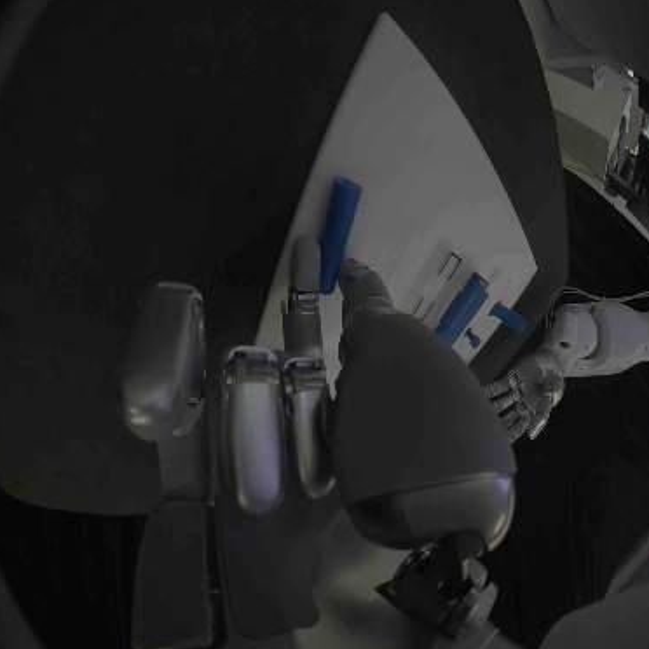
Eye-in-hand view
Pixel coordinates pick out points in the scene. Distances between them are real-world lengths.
**How far are the spot at (x=232, y=199) and the spot at (x=421, y=107) from each other? No need to be exact. Tell me briefly.**
Somewhere around 109 mm.

**Let me know the depth of the spot at (x=208, y=170). No need to be exact. Tell me briefly.**
Somewhere near 92 mm.

**Report the depth value at the spot at (x=452, y=100). No need to be exact. Answer in a sentence.**
The depth is 105 mm.

**Determine whether the spot at (x=232, y=199) is positioned at a distance of less than 80 mm from the camera. Return a boolean.**
False

**What's the distance between the spot at (x=208, y=170) and the spot at (x=283, y=231)? No need to be exact. Tell me briefly.**
roughly 46 mm

**What distance separates the spot at (x=386, y=140) from the camera? No need to be exact. Answer in a sentence.**
That's 109 mm.

**At what distance from the camera does the spot at (x=283, y=231) appear? No need to be exact. Tell me briefly.**
Depth: 122 mm.

